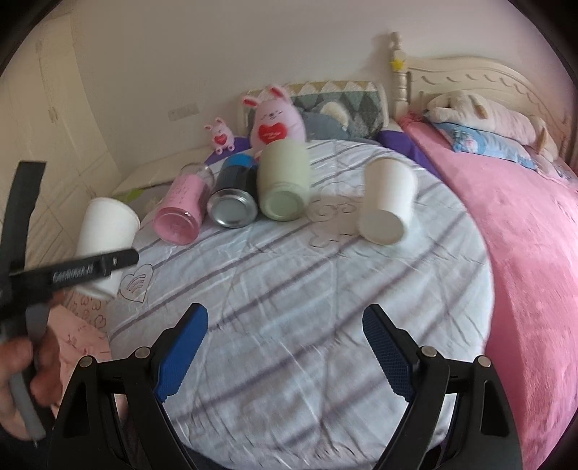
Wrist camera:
Input: If the pink cup at pixel (181,211) were pushed sideways until it fit snugly against the green cup at pixel (284,173), which way would it travel in the photo, right or left? Format: JSON
Output: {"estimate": "right"}
Input: Tallying items from right to left across the image, does the pink cup at pixel (181,211) get tallied before the green cup at pixel (284,173)? Format: JSON
Output: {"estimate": "no"}
